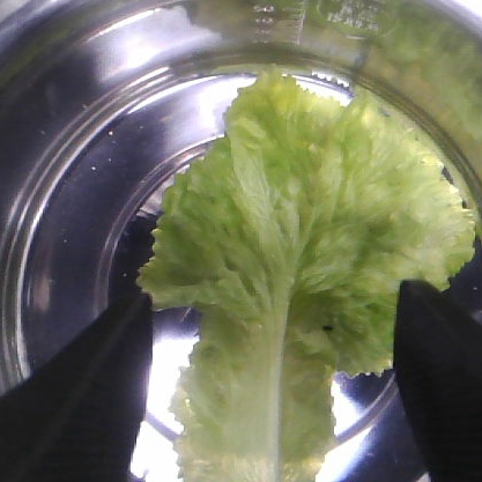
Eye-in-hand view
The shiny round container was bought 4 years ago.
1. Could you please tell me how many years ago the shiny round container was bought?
The shiny round container was bought 4 years ago.
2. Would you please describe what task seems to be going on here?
The gripper seems to be picking up or placing a green leaf in a shiny round container.
3. Which way must you shift to be aligned with the lettuce leaf at (308, 217): left or right? Reply in plain English.
Right, that's it.
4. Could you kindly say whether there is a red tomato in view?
No, there is no red tomato in view.
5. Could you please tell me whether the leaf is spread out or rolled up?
Spread out
